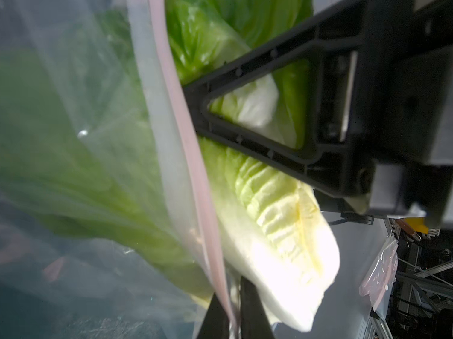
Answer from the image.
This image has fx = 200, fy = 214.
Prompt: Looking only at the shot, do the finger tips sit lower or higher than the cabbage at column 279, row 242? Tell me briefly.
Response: The finger tips are lower in the shot.

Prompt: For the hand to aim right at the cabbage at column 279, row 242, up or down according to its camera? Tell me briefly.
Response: Up.

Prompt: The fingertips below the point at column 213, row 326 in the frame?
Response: No.

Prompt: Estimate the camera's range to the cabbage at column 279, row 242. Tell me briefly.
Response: The cabbage at column 279, row 242 sits about 0.095 meters away.

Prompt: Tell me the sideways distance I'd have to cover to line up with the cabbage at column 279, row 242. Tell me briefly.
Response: Looks like 0.020 meters to the right.

